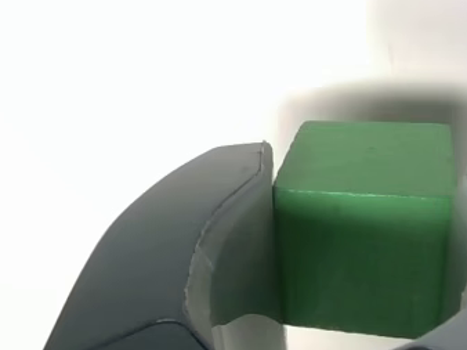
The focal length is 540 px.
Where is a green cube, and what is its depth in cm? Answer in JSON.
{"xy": [365, 190], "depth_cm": 11.1}
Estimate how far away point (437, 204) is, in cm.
10.8
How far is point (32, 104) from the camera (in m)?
0.249
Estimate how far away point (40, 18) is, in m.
0.229
